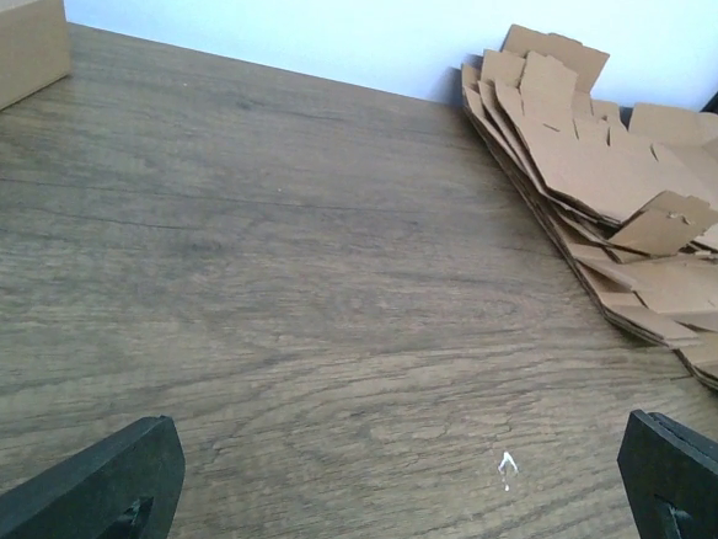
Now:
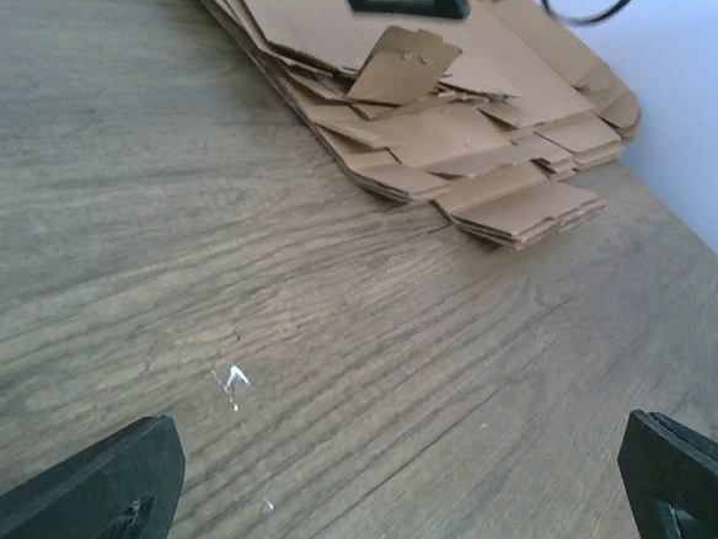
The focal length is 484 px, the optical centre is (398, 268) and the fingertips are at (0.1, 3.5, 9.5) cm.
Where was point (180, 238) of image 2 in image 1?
[470, 333]
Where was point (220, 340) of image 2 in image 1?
[496, 426]
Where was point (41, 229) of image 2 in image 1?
[383, 304]
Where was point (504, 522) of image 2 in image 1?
out of view
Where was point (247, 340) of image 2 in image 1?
[516, 432]
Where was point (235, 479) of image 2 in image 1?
out of view
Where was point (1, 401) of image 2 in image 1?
[357, 425]
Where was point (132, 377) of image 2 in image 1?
[435, 435]
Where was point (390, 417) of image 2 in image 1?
out of view
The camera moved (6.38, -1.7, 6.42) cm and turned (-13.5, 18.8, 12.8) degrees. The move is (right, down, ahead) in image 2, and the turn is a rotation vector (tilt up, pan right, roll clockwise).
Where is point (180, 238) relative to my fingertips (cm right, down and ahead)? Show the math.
Match in image 1: (470, 333)
Lens distortion: small
With the camera's turn undone = (470, 333) rotated by (13.5, -18.8, -12.8) degrees = (310, 219)
Parallax in x = 310 - 180 = 130 px
Pixels from centre = 310 - 398 = -88 px
Depth = (focal length * move right - pixels from centre * move ahead) / parallax = (484 * 6.38 - (-88) * 6.42) / 130 = (3087.92 - (-564.96)) / 130 = 3652.88 / 130 = 28.1 cm
Right of the camera = (x - centre x) * depth / focal length = (180 - 398) * 28.1 / 484 = -12.7 cm
Down from the camera = (y - centre y) * depth / focal length = (238 - 268) * 28.1 / 484 = -1.7 cm
Offset = (right, down, depth) - fingertips = (-12.7, -1.7, 28.1) - (0.1, 3.5, 9.5) = (-12.8, -5.2, 18.6) cm
Between the fingers? no
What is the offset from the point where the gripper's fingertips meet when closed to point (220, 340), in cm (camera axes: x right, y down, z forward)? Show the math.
Match in image 1: (496, 426)
Lens distortion: small
With the camera's turn undone = (496, 426) rotated by (13.5, -18.8, -12.8) degrees = (354, 298)
Parallax in x = 354 - 220 = 134 px
Pixels from centre = 354 - 398 = -44 px
Depth = (focal length * move right - pixels from centre * move ahead) / parallax = (484 * 6.38 - (-44) * 6.42) / 134 = (3087.92 - (-282.48)) / 134 = 3370.4 / 134 = 25.2 cm
Right of the camera = (x - centre x) * depth / focal length = (220 - 398) * 25.2 / 484 = -9.3 cm
Down from the camera = (y - centre y) * depth / focal length = (340 - 268) * 25.2 / 484 = 3.7 cm
Offset = (right, down, depth) - fingertips = (-9.3, 3.7, 25.2) - (0.1, 3.5, 9.5) = (-9.4, 0.2, 15.7) cm
Between the fingers? no
